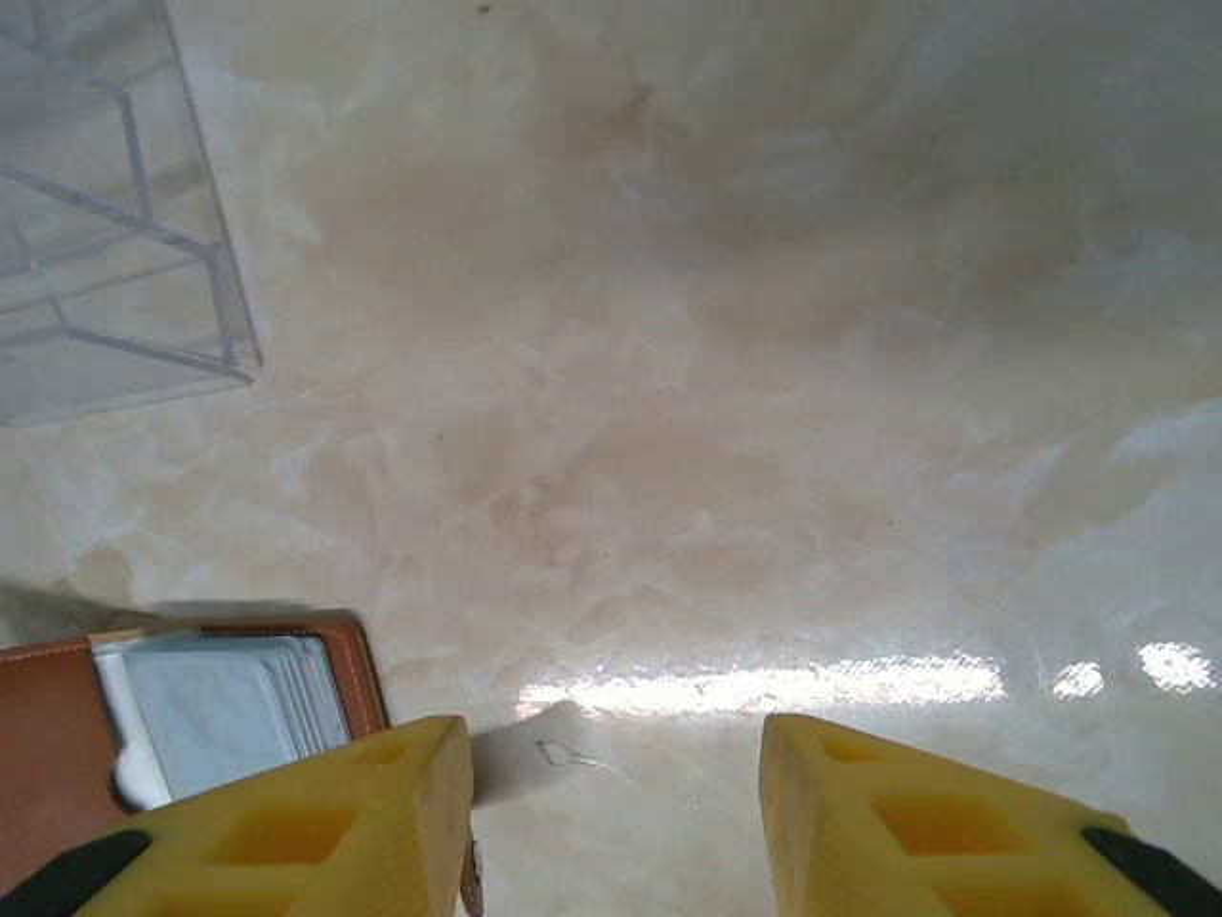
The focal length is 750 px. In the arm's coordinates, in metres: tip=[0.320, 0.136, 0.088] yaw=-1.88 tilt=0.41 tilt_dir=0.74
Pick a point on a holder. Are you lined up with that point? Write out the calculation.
Holder: pixel (48, 698)
Where the gripper would land: (739, 543)
Gap right in the image ≈ -0.212 m
Gap up in the image ≈ -0.071 m
Image right, in the arm's axes = (cos(yaw), sin(yaw)) = (cos(-1.88), sin(-1.88)) = (-0.304, -0.953)
Image up, in the arm's axes = (-sin(yaw), cos(yaw)) = (0.953, -0.304)
Move = gap right × image right + gap up × image up = -0.212 × (-0.304, -0.953) + (-0.071) × (0.953, -0.304) = (-0.003, 0.224) m
Target = tip + move = (0.320, 0.136) + (-0.003, 0.224) = (0.317, 0.360) m
Distance to move = √((-0.003)² + 0.224²) = 0.224 m
Lined up (within 0.02 m)? 0.224 ≥ 0.02, so no
